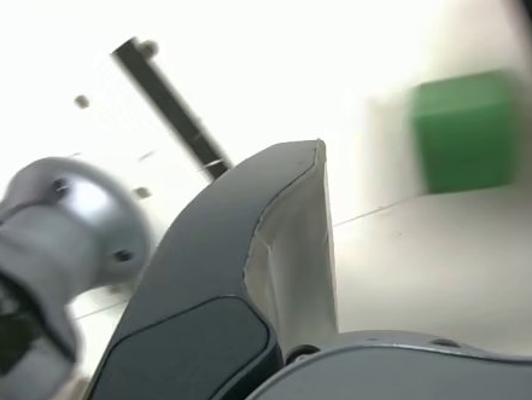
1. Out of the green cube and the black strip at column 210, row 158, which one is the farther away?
black strip
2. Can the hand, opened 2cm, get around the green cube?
No
